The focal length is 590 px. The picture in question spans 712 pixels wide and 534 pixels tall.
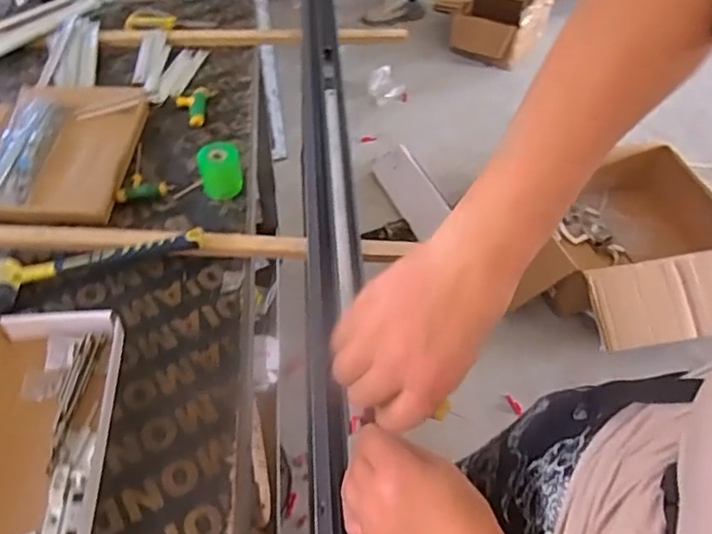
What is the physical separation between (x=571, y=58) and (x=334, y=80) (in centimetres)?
62.1

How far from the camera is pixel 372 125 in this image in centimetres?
235.3

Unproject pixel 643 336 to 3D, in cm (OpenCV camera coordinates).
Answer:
(74.5, 18.2, 158.7)

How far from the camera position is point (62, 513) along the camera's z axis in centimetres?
52.4

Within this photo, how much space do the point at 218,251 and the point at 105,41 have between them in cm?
58.6

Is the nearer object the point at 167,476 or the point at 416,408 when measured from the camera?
the point at 416,408

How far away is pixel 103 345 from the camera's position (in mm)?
642

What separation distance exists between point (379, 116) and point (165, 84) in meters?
1.503

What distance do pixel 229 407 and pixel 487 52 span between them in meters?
2.404

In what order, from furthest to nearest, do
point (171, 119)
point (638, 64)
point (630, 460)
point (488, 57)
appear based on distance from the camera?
point (488, 57)
point (171, 119)
point (630, 460)
point (638, 64)

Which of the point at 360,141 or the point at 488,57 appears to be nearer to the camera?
the point at 360,141

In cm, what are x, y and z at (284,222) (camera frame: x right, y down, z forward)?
(-25.5, -15.5, 204.9)

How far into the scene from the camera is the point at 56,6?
3.667 ft

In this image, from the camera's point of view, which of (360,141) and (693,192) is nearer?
(693,192)

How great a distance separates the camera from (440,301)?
35.7cm

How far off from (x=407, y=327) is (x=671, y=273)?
4.973 ft

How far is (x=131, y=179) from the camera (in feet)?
2.722

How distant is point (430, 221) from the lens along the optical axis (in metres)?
2.045

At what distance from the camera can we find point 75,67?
0.992 m

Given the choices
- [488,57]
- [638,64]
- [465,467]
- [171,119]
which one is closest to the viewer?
[638,64]

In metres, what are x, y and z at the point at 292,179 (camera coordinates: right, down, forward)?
(-0.239, -0.325, 2.165)

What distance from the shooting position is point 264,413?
4.195ft

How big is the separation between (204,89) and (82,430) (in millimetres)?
619
